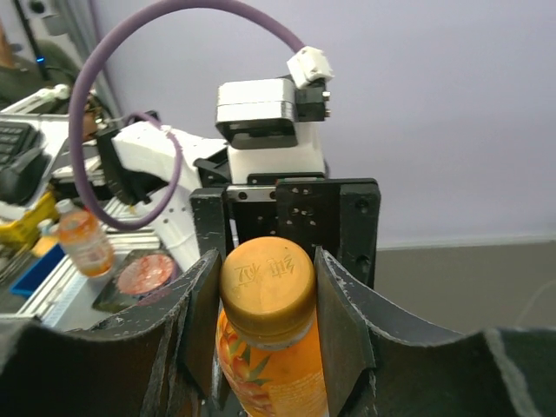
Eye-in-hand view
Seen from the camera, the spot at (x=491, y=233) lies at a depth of 835 mm.
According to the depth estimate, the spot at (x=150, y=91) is 707 mm from the camera.
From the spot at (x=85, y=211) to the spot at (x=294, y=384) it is 830 mm.
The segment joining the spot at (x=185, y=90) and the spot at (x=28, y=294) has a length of 1216 mm.
